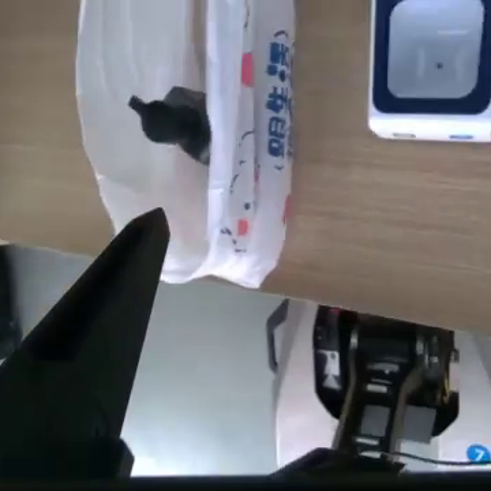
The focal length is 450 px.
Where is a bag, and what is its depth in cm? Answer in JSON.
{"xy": [214, 47], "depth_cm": 30.7}
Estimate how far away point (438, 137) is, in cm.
34.3
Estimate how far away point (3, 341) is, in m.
1.614
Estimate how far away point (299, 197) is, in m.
0.436
